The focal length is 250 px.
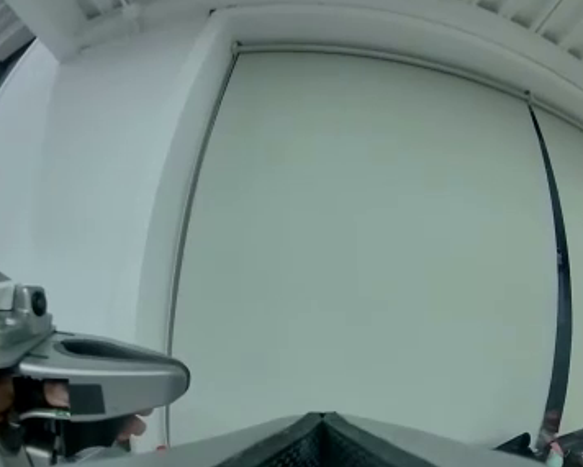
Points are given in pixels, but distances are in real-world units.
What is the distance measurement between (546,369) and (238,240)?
151.7 centimetres

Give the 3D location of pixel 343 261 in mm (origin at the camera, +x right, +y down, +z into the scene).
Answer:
(188, 98, 881)

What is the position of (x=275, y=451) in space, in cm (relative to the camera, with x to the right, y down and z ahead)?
(-0.7, 6.9, 5.9)

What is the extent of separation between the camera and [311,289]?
2.806ft

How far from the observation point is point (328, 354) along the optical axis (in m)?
0.777

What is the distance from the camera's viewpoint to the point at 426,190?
95.9cm

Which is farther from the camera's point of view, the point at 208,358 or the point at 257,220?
the point at 257,220

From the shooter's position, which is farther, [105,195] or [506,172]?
[506,172]

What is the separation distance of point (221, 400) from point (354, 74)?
158.7 centimetres

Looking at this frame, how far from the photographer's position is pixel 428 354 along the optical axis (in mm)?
752

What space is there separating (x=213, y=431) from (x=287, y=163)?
108.2cm

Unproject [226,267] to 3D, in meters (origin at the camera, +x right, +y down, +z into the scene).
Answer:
(-0.240, 0.121, 0.899)

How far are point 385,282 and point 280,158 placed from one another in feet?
2.143

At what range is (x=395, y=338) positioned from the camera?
78.1cm

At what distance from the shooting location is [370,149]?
3.381ft

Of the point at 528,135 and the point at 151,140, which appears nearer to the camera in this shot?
the point at 151,140

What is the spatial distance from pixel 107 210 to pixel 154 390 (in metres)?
0.929

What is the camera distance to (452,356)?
741 millimetres

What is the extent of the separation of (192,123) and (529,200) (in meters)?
1.593

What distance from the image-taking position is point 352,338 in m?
0.791

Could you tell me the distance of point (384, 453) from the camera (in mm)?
51
